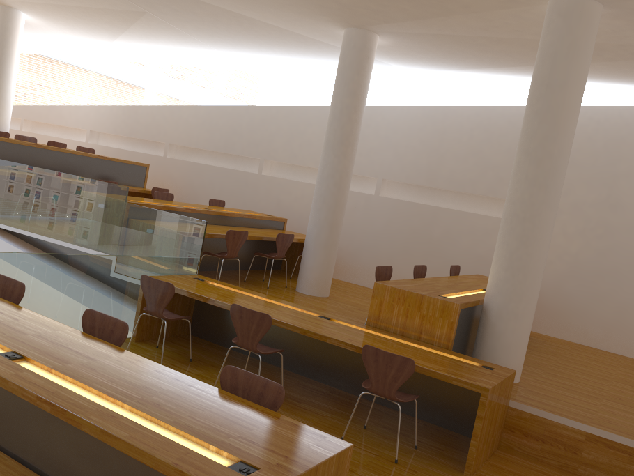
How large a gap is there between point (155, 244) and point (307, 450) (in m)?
4.37

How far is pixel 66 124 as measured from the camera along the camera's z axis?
1289 centimetres

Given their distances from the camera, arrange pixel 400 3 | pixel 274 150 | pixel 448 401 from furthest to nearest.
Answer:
pixel 274 150, pixel 400 3, pixel 448 401

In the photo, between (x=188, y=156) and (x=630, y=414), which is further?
(x=188, y=156)

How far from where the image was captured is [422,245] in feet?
29.2

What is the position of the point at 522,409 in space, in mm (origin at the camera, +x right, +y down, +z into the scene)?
(1534, 1277, 4589)

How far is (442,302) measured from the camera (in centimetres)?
495

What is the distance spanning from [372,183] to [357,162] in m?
0.41

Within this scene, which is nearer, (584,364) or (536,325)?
(584,364)

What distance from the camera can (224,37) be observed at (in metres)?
9.51

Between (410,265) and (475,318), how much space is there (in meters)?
3.57

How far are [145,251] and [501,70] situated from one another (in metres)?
4.93

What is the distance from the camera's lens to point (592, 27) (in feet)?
16.3

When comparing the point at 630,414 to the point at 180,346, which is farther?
the point at 180,346

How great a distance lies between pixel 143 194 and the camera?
1057 cm

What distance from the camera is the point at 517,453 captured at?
4598 millimetres

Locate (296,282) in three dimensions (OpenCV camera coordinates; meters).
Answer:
(-0.28, 0.61, 8.44)

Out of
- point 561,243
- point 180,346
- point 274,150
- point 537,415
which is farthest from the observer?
point 274,150

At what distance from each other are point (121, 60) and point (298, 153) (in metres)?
4.77

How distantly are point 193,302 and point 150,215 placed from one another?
1078 mm

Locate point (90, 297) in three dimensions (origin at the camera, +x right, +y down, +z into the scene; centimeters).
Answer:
(-193, 51, 524)

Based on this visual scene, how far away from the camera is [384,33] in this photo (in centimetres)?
737

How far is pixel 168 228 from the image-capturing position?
20.9 ft
